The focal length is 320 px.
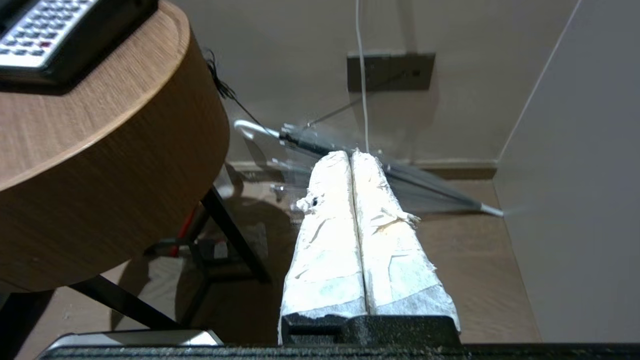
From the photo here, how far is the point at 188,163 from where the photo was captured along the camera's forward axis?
37.5 cm

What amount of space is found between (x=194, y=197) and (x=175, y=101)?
0.396 feet

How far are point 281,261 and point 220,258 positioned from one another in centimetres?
15.6

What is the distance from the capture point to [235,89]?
715 mm

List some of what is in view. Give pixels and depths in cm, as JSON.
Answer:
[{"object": "folded umbrella", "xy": [400, 170], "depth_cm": 80.2}]

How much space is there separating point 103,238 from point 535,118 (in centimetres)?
75.9

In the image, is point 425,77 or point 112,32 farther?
point 425,77

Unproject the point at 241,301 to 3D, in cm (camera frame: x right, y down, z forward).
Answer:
(-18.1, 27.2, 74.4)

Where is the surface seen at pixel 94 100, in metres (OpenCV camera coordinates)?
(-0.227, -0.084, 0.321)

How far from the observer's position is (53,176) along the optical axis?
264 millimetres

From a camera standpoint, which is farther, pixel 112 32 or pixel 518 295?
pixel 518 295

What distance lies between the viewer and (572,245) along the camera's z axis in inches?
20.97

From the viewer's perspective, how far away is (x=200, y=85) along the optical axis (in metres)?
0.380

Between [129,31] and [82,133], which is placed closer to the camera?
[82,133]

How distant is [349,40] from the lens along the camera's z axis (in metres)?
0.606

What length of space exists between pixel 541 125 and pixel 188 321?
840mm

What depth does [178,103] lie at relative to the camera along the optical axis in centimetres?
34.0

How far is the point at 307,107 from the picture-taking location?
75.0cm
